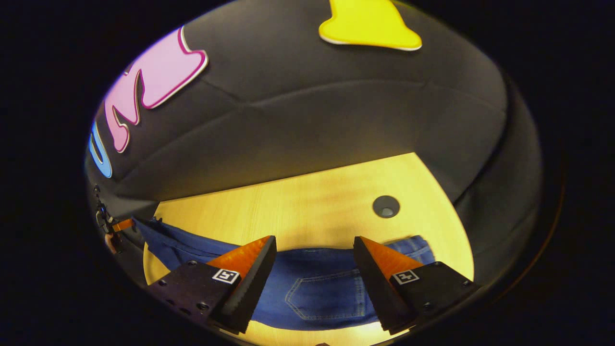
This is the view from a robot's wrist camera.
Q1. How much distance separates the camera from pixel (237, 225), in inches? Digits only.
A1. 12.9

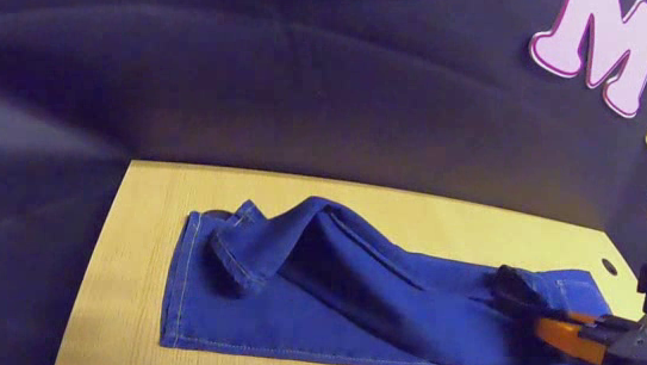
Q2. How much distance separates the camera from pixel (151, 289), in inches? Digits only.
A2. 13.4

